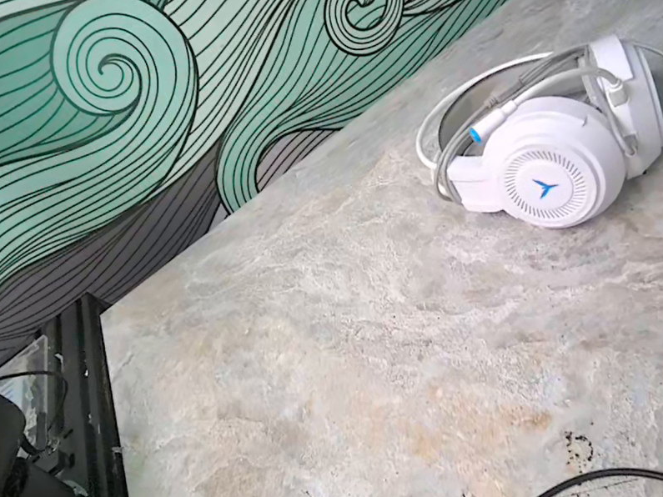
> How much distance separates the camera from the surface at <83, 464>?
Roughly 19.6 inches from the viewpoint.
> how far away is the surface at <628, 12> from the camera in this shot
I'd estimate 23.0 inches.
> the depth at the surface at <152, 419>?
About 20.3 inches from the camera.
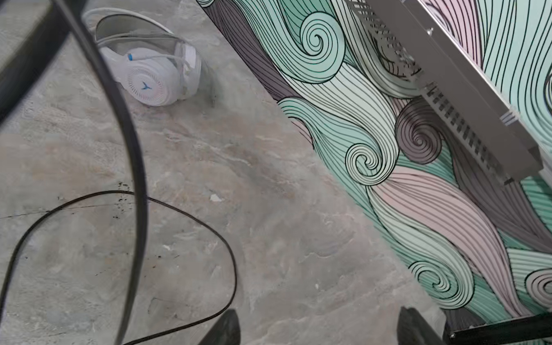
> How much distance separates the camera from the surface at <248, 217>?
Roughly 21.4 inches from the viewpoint.
> how far away is the surface at <14, 281> from the camera in this shot
I'd estimate 14.4 inches.
> the depth at the surface at <408, 15>?
About 14.6 inches from the camera.
